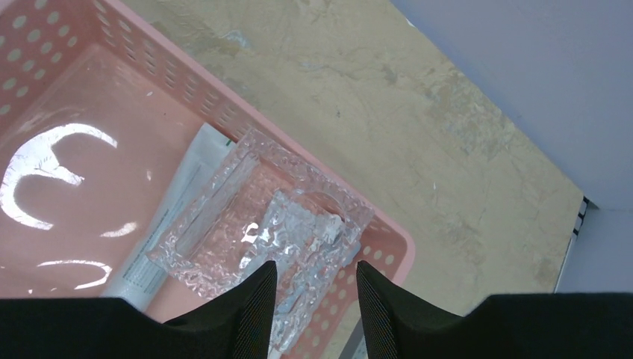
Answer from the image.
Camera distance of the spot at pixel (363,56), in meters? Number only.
0.333
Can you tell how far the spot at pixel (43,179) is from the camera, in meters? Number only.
0.222
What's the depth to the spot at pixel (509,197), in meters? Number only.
0.434
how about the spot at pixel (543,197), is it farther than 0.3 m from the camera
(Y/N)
Y
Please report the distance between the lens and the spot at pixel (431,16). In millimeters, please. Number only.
351
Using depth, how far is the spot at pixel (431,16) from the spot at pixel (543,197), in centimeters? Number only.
31.0
